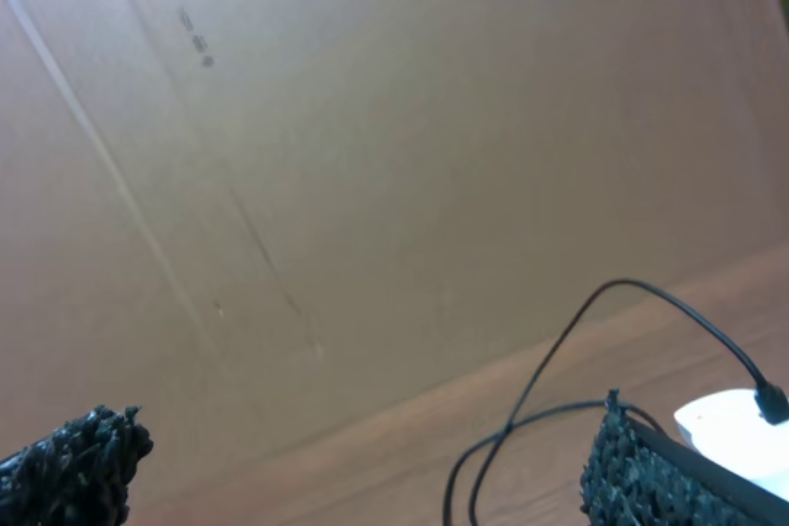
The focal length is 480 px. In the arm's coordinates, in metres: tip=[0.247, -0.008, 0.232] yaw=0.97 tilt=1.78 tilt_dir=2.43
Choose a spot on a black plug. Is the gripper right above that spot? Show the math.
Black plug: at (772, 401)
Where the gripper would land: below the picture
Gap right in the picture ≈ 0.170 m
Gap up in the picture ≈ 0.165 m
Picture right, in the arm's axes = (cos(yaw), sin(yaw)) = (cos(0.97), sin(0.97)) = (0.565, 0.825)
Picture up, in the arm's axes = (-sin(yaw), cos(yaw)) = (-0.825, 0.565)
Move = gap right × picture right + gap up × picture up = 0.170 × (0.565, 0.825) + 0.165 × (-0.825, 0.565) = (-0.040, 0.233) m
Target = tip + move = (0.247, -0.008) + (-0.040, 0.233) = (0.207, 0.225) m
Length of the move = √((-0.040)² + 0.233²) = 0.236 m
Lined up (within 0.02 m)? 0.236 ≥ 0.02, so no
